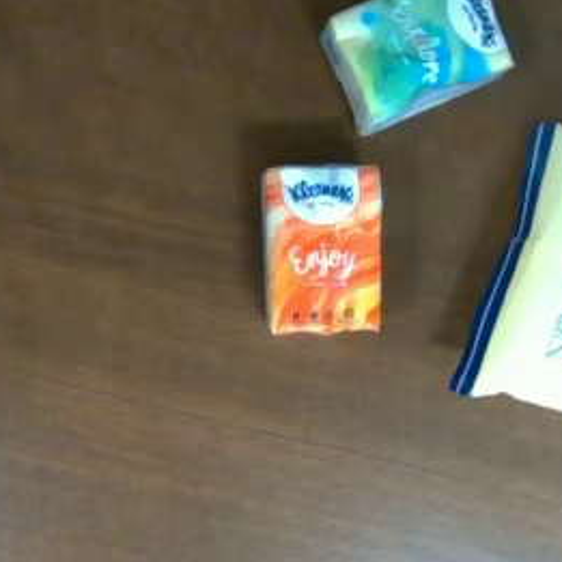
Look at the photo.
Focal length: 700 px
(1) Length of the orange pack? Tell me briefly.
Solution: About 7 cm.
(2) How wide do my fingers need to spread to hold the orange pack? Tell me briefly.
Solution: Best guess: 5 cm.
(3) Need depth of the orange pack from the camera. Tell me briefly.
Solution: Maybe 31 cm.
